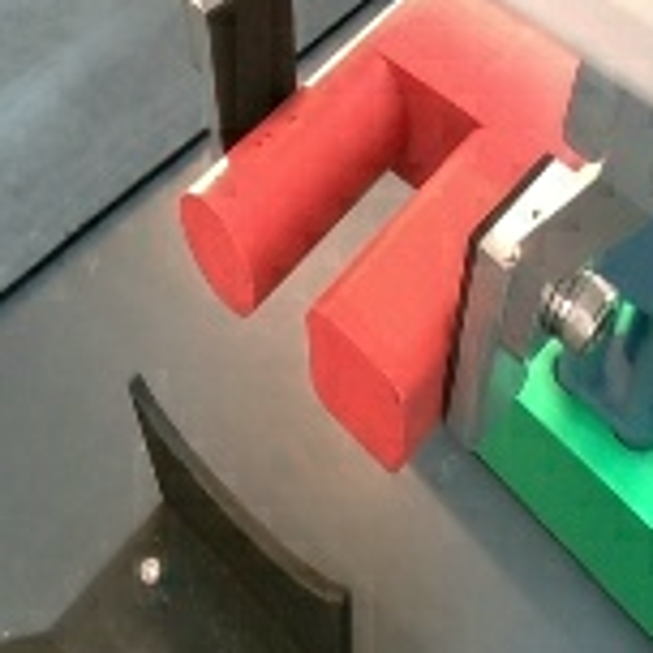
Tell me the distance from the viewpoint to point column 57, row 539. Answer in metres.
Estimated at 0.332 m.
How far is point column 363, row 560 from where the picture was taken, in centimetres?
About 32.0 cm.
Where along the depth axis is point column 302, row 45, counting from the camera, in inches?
Approximately 21.8 in.
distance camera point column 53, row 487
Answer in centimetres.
I'd say 34.8 cm.
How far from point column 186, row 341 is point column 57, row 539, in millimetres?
~113 mm
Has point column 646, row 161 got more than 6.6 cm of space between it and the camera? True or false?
true
